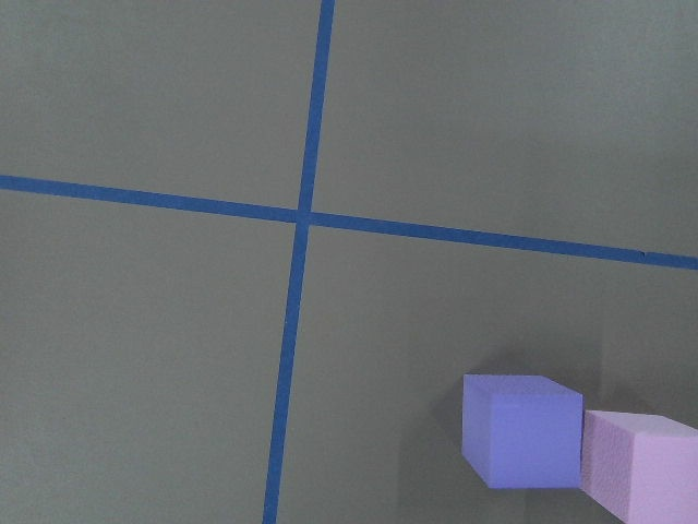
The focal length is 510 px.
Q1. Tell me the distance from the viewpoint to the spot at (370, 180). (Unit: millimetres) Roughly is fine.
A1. 380 mm

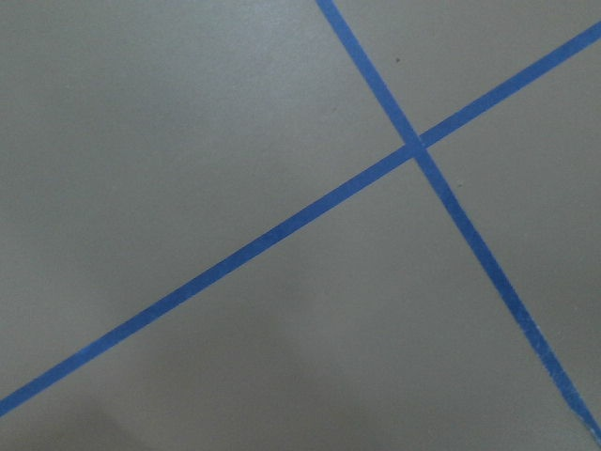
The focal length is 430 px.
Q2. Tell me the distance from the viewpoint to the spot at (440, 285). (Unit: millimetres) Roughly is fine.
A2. 292 mm

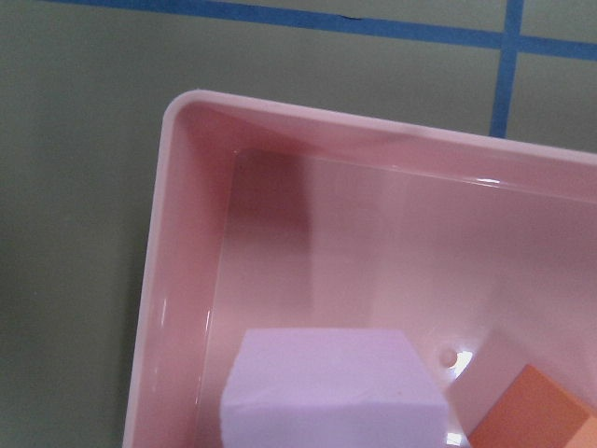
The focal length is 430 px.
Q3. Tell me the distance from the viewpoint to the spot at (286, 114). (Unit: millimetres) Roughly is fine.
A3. 166 mm

